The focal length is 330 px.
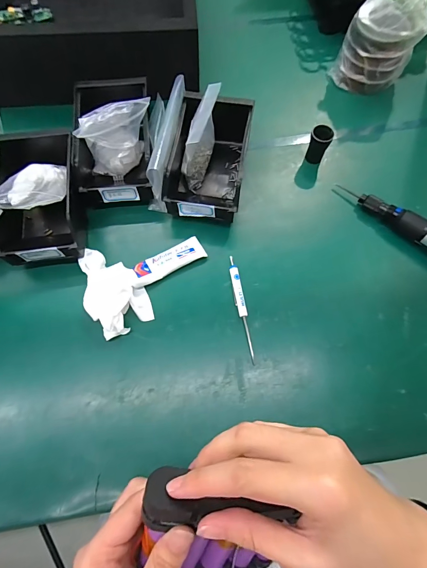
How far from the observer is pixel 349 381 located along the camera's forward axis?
0.41 meters

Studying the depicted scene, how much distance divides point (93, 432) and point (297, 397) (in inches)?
9.71

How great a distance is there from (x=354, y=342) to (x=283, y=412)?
0.432ft

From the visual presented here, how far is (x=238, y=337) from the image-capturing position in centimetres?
42.4

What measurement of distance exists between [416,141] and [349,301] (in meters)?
0.32

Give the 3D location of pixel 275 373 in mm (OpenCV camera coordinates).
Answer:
(78, 112, 409)

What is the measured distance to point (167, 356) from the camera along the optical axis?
414mm

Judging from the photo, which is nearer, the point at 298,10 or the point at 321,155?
the point at 321,155

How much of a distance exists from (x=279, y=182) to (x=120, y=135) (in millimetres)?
248

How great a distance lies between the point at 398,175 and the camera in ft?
1.74

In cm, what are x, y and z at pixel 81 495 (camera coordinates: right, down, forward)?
(-14.6, 23.3, 35.9)

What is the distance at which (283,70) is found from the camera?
2.008 feet

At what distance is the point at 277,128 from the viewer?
571 mm

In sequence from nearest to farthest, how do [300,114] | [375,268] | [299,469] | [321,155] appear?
1. [299,469]
2. [375,268]
3. [321,155]
4. [300,114]

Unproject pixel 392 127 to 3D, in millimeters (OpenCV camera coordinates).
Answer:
(310, -272, 564)

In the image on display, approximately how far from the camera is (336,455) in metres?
0.18

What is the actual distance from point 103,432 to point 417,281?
0.46 meters

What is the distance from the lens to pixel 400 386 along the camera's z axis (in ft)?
1.34

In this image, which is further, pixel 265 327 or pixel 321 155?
pixel 321 155

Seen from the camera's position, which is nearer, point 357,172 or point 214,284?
point 214,284

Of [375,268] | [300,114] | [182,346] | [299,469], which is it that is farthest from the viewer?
[300,114]

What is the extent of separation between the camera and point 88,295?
42.4cm

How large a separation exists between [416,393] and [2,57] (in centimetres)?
72.8
